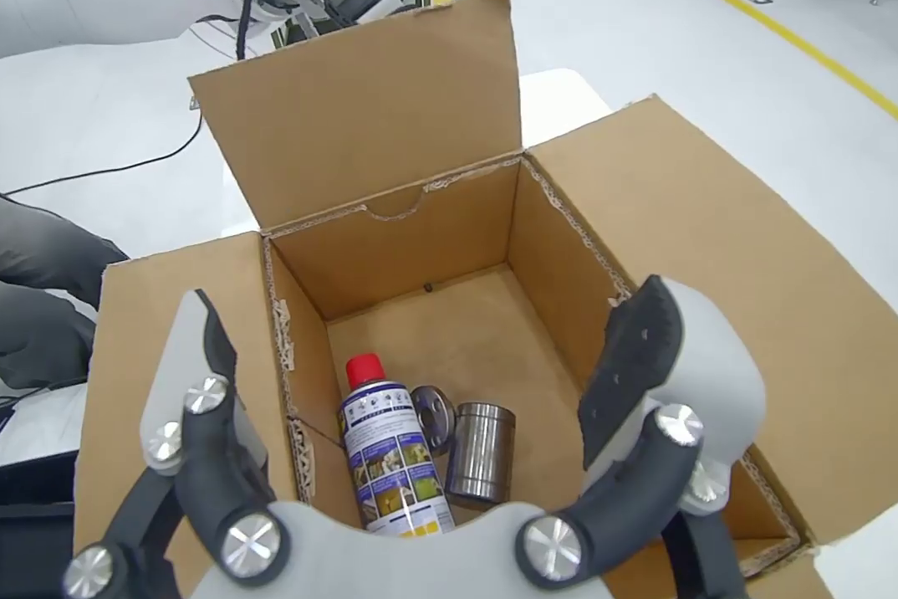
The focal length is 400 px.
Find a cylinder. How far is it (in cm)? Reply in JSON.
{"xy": [480, 453], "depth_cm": 31.0}
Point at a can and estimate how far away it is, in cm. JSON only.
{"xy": [395, 475], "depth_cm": 29.5}
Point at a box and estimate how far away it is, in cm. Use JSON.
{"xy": [451, 251], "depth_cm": 41.6}
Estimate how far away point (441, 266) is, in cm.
43.2
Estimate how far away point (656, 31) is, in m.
1.932
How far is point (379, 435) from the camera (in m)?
0.312
